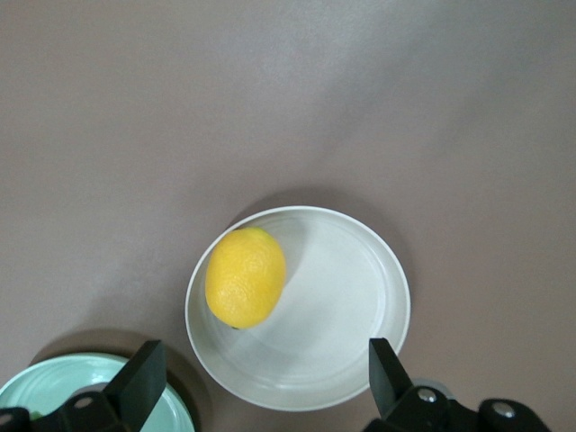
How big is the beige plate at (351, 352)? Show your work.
Physical span ≈ 20.3 cm
Opposite edges: (184, 309), (409, 309)
Span in pixels = 409 - 184 = 225 px
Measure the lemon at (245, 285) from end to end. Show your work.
Physical span ≈ 8.0 cm
Opposite edges: (245, 228), (245, 328)
Span in pixels = 328 - 228 = 100 px
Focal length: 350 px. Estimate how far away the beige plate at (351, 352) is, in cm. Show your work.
Depth = focal length * physical span / span in pixels = 350 * 20.3 / 225 = 31.6 cm
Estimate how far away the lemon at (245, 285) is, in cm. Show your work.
Depth = focal length * physical span / span in pixels = 350 * 8.0 / 100 = 28.0 cm
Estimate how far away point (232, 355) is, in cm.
33.7
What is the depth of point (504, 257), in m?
0.336
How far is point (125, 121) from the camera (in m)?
0.297
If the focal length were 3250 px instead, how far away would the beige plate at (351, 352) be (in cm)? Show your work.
Depth = focal length * physical span / span in pixels = 3250 * 20.3 / 225 = 293.2 cm
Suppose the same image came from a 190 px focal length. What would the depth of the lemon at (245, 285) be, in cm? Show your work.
Depth = focal length * physical span / span in pixels = 190 * 8.0 / 100 = 15.2 cm
